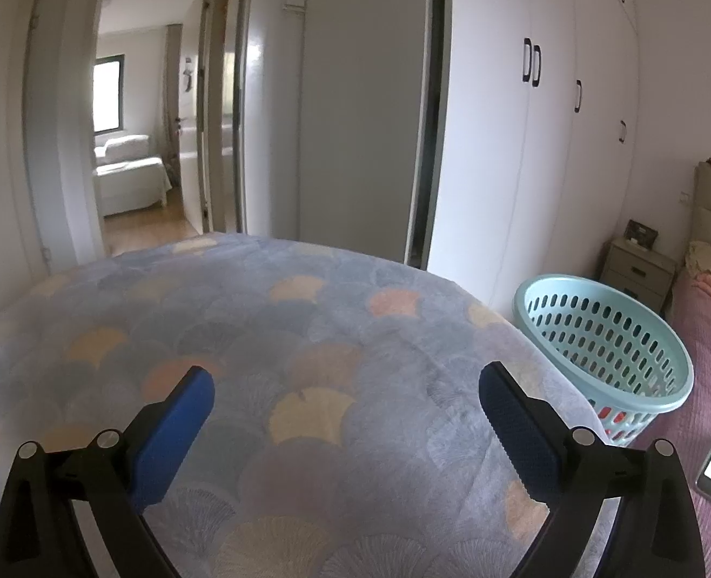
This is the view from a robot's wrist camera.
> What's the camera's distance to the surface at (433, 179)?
The camera is 58.7 centimeters from the surface at (433, 179).
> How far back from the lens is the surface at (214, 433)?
It's 16.5 centimeters away.
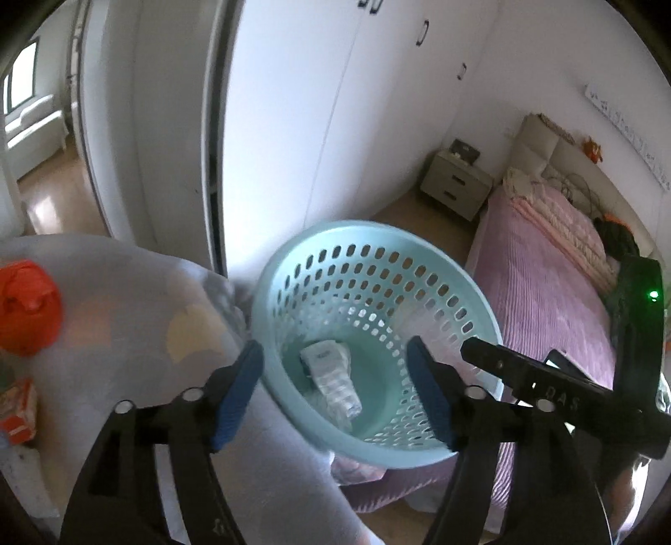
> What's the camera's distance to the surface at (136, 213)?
The camera is 78.1 centimeters from the surface at (136, 213).
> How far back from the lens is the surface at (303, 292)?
It's 28.1 centimeters away.
